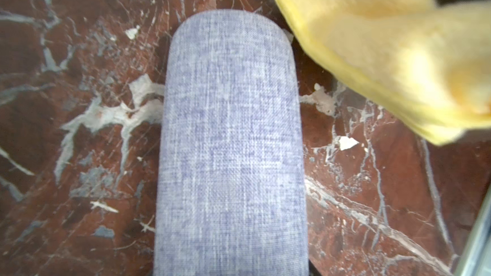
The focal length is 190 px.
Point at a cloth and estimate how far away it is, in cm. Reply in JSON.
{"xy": [230, 271], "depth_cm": 6.6}
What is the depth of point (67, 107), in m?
0.093
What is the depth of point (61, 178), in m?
0.091
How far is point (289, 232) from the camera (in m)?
0.072
